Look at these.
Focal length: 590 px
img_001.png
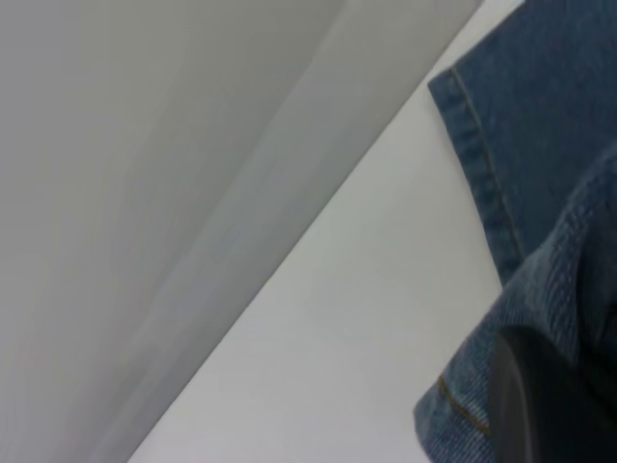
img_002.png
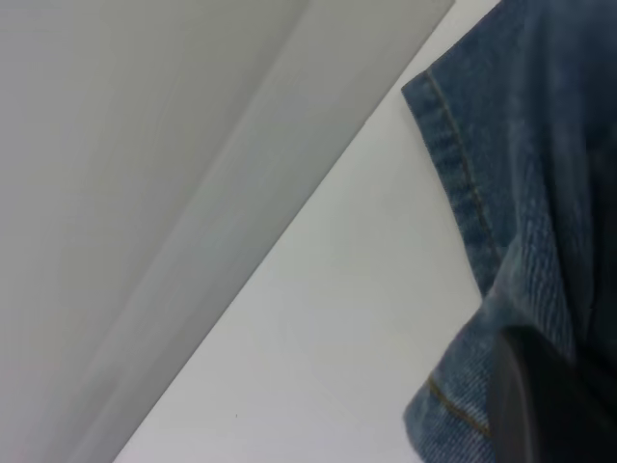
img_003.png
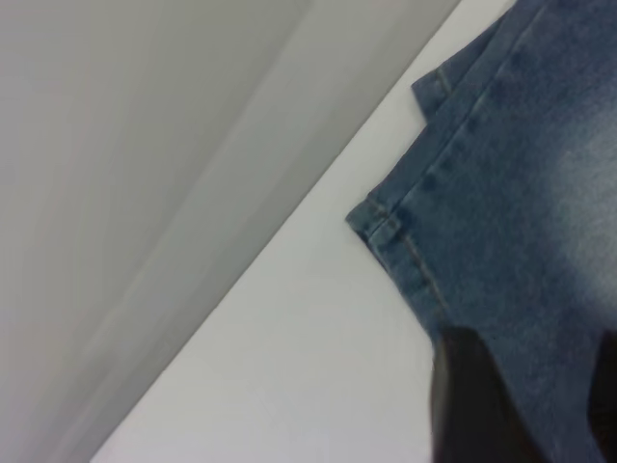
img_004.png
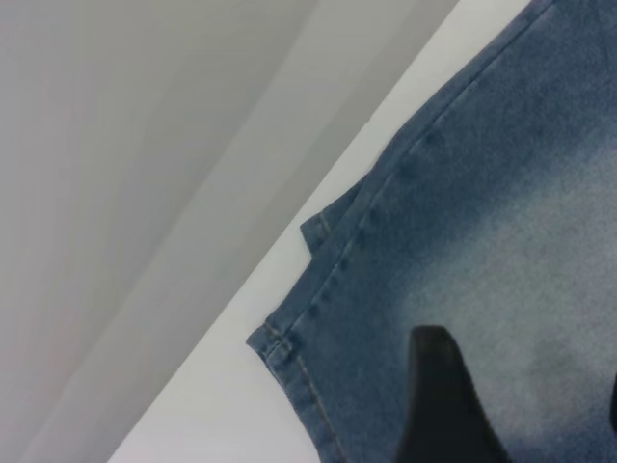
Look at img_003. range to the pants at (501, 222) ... 11.0 inches
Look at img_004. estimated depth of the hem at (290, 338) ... 14.2 inches
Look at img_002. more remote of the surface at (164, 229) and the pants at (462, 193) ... The surface at (164, 229)
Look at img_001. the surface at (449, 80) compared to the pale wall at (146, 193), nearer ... The surface at (449, 80)
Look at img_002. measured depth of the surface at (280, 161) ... 14.9 inches
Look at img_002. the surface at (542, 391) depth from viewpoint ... 3.9 inches
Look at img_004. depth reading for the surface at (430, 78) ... 13.5 inches
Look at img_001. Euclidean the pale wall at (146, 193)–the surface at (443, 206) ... 7.6 inches
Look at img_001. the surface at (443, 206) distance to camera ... 13.0 inches
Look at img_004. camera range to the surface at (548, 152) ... 11.5 inches
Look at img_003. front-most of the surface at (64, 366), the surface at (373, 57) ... The surface at (373, 57)
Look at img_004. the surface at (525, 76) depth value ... 11.9 inches
